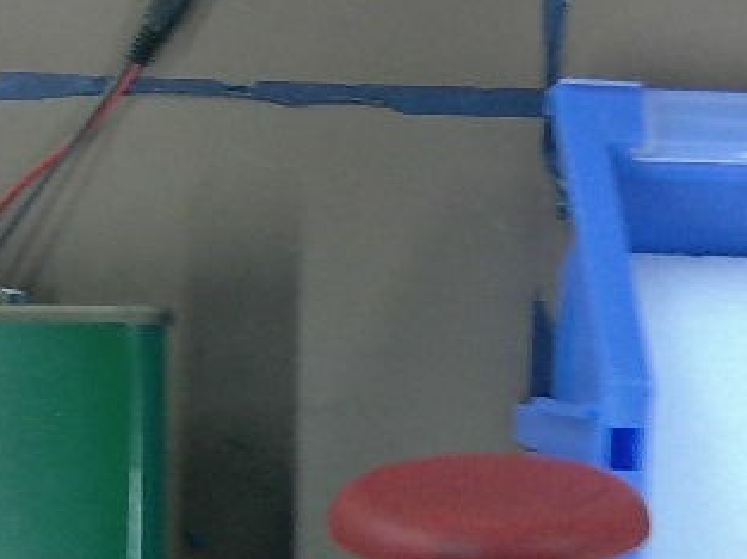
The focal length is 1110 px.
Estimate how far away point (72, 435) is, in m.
0.326
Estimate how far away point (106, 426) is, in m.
0.326
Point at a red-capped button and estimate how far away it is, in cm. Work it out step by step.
Position in the image: (471, 533)
Edges: (332, 533), (645, 533)
Size in the image = 645 - 332 = 313 px
True size ≈ 4.0 cm
Distance from the camera = focal length × true size / size in the image = 1110 × 4.0 / 313 = 14.2 cm
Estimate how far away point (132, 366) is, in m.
0.325
